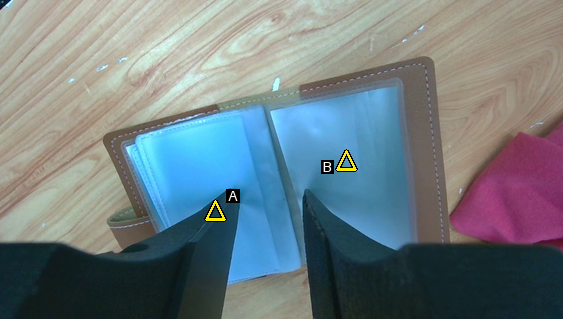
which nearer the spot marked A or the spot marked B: the spot marked A
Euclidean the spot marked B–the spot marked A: 7.0 cm
